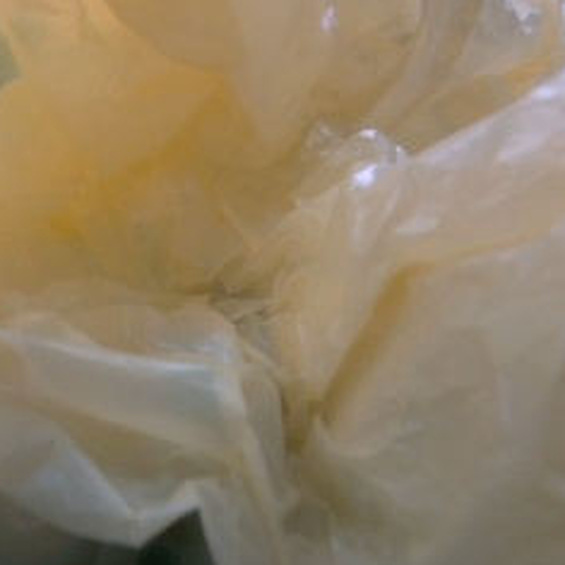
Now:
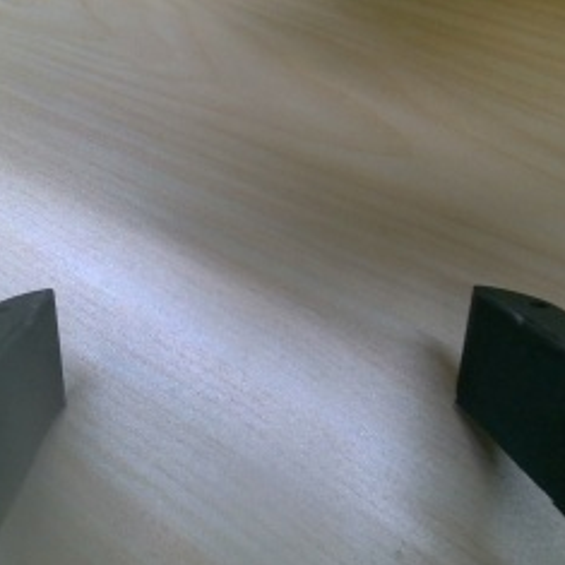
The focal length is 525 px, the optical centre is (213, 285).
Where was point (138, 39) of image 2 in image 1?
out of view
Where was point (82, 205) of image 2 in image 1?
out of view
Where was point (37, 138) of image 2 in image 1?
out of view
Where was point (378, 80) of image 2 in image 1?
out of view
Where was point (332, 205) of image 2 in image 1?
out of view
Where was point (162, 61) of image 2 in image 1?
out of view
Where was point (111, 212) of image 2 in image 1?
out of view
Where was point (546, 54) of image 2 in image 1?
out of view
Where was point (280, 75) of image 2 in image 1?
out of view
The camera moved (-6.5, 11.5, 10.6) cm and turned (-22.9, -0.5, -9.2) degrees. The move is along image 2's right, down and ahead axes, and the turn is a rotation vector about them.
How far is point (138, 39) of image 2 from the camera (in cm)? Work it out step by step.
In image 1: out of view, so can't triangulate
Estimated depth ≈ 15.4 cm
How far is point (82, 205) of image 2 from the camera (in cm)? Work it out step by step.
In image 1: out of view, so can't triangulate
Estimated depth ≈ 12.5 cm
